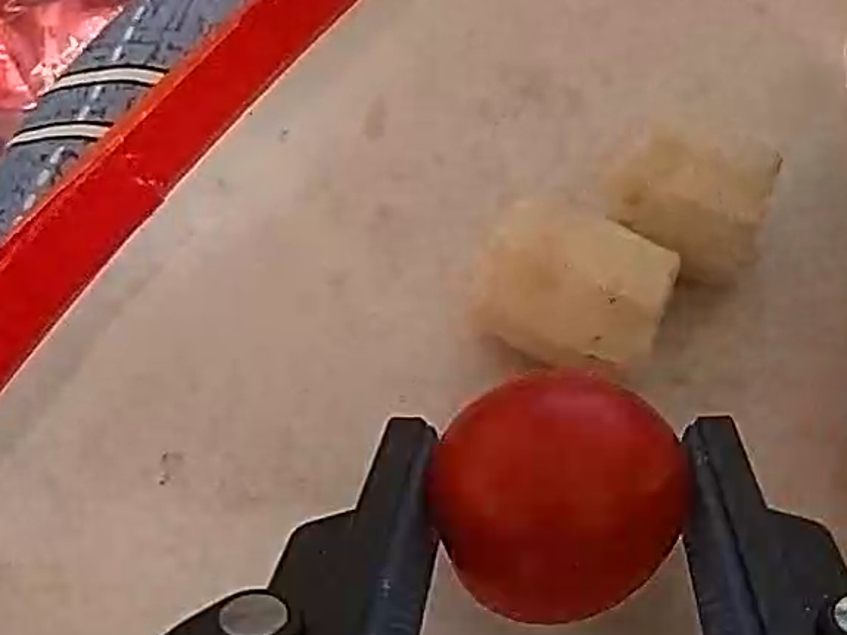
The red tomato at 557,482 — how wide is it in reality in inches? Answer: 1.2
